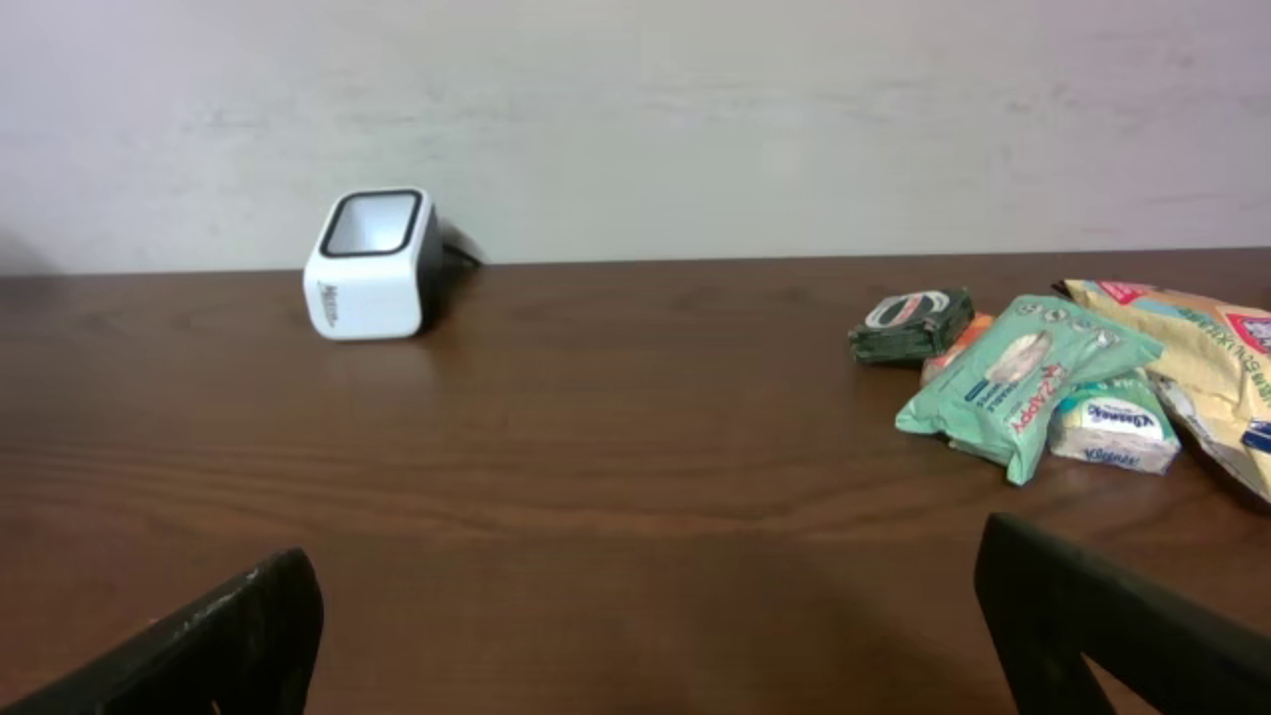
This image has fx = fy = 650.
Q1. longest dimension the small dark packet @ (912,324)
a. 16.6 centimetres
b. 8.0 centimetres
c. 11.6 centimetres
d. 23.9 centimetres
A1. b

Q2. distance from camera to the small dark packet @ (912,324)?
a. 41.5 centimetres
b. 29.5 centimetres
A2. a

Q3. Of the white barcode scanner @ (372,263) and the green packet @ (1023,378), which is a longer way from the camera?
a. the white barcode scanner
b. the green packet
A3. a

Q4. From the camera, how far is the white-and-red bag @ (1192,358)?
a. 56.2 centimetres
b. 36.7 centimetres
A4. b

